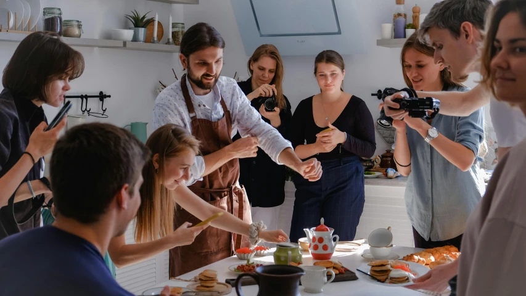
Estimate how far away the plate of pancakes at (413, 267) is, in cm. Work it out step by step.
Opposite edges: (358, 271), (428, 268)
Actual size ~ 22.0 cm
Apparent size = sqrt((428 - 358)**2 + (271 - 268)**2) = 70 px
Focal length ~ 550 px
Distance = focal length * actual size / apparent size = 550 * 22.0 / 70 = 172.9 cm
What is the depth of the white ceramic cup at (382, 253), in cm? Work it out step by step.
Opposite edges: (369, 249), (392, 248)
Actual size ~ 8.7 cm
Apparent size = sqrt((392 - 369)**2 + (249 - 248)**2) = 23 px
Distance = focal length * actual size / apparent size = 550 * 8.7 / 23 = 208.0 cm
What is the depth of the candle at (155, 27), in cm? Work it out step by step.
Opposite edges: (156, 13), (156, 41)
Actual size ~ 21.0 cm
Apparent size = 41 - 13 = 28 px
Distance = focal length * actual size / apparent size = 550 * 21.0 / 28 = 412.5 cm
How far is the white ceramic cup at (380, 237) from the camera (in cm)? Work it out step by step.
Opposite edges: (368, 237), (392, 237)
Actual size ~ 9.4 cm
Apparent size = 392 - 368 = 24 px
Distance = focal length * actual size / apparent size = 550 * 9.4 / 24 = 215.4 cm
